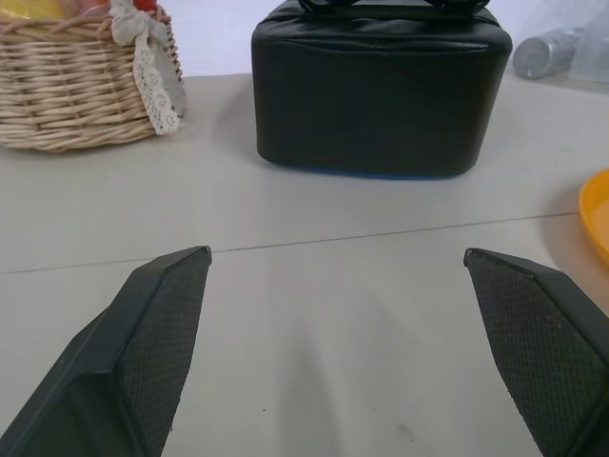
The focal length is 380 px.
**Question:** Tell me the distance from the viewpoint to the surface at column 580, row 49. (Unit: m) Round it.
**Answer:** 0.46 meters

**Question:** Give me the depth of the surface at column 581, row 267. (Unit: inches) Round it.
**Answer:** 9 inches

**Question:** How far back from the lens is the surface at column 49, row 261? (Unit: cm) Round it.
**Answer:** 23 centimeters

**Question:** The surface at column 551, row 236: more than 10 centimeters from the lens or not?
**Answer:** yes

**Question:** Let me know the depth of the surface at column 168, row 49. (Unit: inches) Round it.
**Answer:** 14 inches

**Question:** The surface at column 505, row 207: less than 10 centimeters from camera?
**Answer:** no

